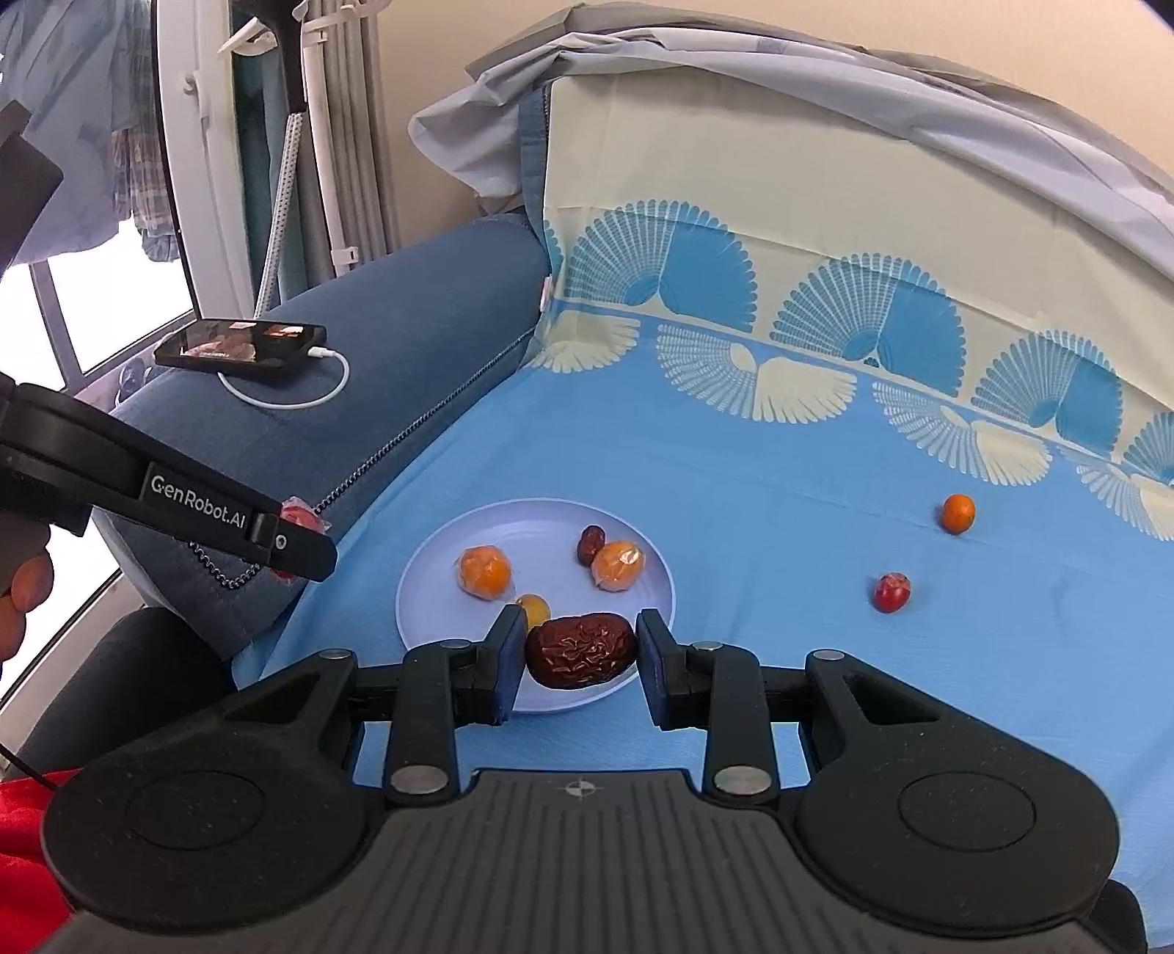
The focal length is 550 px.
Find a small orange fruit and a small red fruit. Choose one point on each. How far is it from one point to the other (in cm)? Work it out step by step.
Small orange fruit: pixel (486, 571), depth ≈ 37.7 cm
Small red fruit: pixel (894, 588), depth ≈ 37.3 cm
Offset across the image ≈ 31.0 cm
Depth offset = 37.7 - 37.3 = 0.4 cm
Straight-line distance = sqrt(offset across the image^2 + depth offset^2) = sqrt(31.0^2 + 0.4^2) = 31.0 cm
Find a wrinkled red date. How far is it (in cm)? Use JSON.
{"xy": [572, 650], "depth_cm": 12.8}
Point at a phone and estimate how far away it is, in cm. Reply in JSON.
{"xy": [242, 349], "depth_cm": 37.0}
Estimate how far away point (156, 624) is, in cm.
31.4
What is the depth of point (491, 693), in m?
0.094
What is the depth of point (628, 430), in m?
0.577
